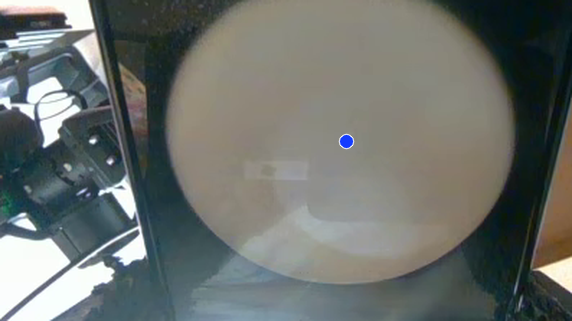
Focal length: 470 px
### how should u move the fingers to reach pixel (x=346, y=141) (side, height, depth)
right by 0.1 cm / up by 3.7 cm / back by 0.4 cm

